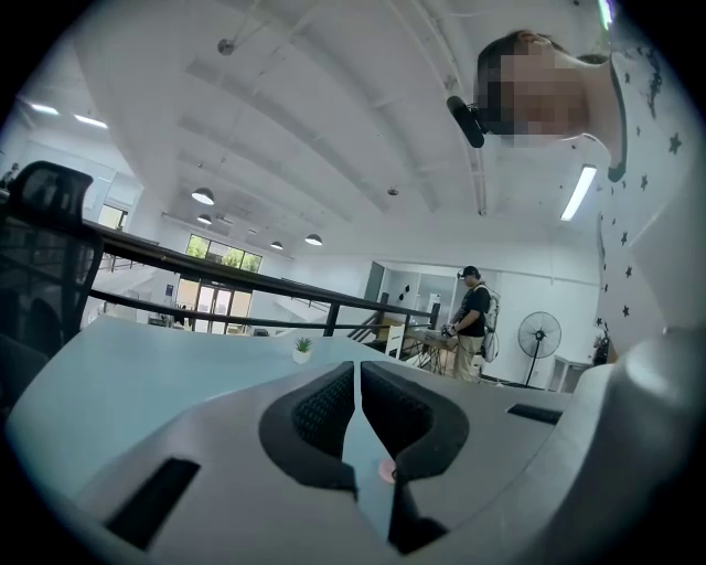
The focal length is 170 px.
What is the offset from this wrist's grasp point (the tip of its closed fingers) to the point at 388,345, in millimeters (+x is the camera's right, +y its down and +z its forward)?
(300, 539, 1303)

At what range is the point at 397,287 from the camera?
5978 mm

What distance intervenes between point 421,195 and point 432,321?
2.812 metres

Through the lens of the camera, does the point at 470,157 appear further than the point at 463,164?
No

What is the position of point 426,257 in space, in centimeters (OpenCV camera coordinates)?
(181.6, -55.6, 399.7)

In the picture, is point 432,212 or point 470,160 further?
point 432,212

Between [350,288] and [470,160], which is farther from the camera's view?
[350,288]

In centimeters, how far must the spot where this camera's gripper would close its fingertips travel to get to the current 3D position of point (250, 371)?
46.0

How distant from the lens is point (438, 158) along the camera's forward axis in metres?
2.408

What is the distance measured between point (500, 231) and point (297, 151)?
4.765 metres

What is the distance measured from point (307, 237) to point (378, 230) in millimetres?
2201

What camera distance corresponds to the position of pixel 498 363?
8.248ft

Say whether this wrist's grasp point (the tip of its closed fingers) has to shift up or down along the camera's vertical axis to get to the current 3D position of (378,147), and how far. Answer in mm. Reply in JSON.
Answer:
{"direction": "up", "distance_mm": 2512}

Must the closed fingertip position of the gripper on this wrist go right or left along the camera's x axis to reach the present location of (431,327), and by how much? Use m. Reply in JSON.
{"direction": "right", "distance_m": 1.625}

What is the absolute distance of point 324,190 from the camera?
440.0cm

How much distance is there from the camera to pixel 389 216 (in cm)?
485.2

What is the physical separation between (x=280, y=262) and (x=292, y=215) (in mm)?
2465

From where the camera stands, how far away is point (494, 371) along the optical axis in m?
2.517

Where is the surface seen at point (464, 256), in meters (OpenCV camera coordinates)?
(2.504, -0.524, 3.362)

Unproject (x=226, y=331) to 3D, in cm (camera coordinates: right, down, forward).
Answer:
(-575.3, 234.9, 627.6)

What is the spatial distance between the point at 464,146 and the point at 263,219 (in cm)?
681.6

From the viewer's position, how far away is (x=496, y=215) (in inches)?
114.28

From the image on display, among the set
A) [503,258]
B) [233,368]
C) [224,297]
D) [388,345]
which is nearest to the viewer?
[233,368]

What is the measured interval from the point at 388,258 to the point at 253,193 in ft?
15.093

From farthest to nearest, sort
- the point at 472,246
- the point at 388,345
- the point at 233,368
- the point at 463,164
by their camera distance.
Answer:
the point at 472,246 > the point at 463,164 > the point at 388,345 > the point at 233,368

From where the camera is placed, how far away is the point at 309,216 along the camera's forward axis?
5829 mm

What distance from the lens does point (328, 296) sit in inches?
41.60
